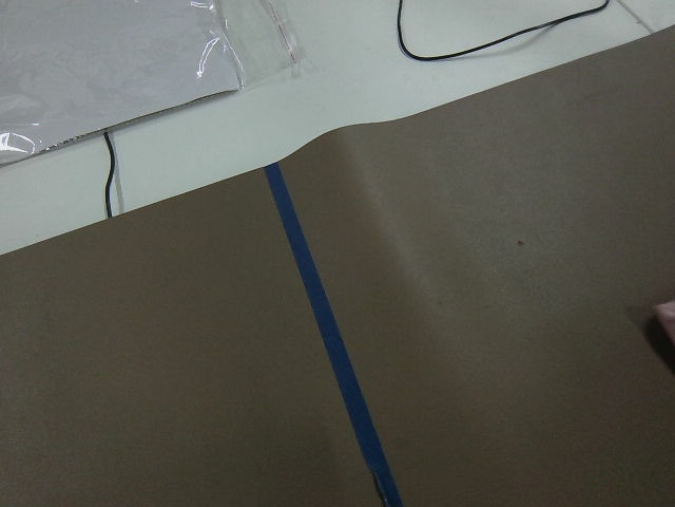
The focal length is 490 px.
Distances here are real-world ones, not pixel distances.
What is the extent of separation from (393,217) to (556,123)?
128 millimetres

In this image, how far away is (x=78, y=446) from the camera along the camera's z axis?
256mm

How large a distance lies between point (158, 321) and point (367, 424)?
0.133m

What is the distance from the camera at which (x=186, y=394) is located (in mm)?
263

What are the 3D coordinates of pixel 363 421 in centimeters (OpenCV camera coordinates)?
(1.3, 8.3, 24.7)

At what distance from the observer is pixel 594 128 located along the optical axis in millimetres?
317

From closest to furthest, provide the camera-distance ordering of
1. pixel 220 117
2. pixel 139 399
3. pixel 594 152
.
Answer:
pixel 139 399
pixel 594 152
pixel 220 117

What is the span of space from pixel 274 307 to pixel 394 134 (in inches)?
5.61

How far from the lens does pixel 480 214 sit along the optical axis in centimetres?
29.6

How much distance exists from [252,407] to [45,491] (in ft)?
0.367

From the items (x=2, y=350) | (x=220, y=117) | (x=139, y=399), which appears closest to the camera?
(x=139, y=399)

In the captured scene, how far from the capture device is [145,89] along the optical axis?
0.527m

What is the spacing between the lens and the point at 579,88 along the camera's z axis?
0.334 m

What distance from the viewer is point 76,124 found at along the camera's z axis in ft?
1.683

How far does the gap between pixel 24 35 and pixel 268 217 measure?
0.493 m

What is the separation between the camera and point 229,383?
0.263 metres

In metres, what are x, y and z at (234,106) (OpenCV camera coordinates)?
(-0.107, -0.155, 0.506)

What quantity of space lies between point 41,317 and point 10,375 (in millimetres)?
36

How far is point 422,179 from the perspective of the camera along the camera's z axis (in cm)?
31.1

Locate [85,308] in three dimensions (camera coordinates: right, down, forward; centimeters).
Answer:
(-15.1, 3.1, 29.4)

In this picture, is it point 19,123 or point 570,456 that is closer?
point 570,456

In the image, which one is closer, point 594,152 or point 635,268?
point 635,268

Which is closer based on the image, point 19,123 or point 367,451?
point 367,451
